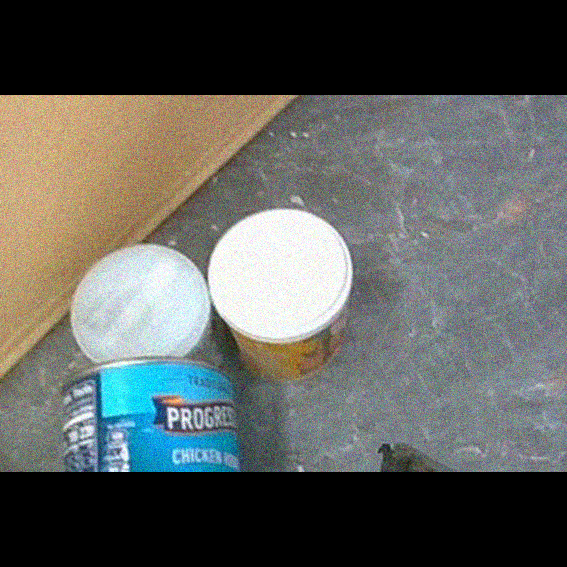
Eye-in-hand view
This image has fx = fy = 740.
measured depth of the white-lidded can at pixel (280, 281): 13 in
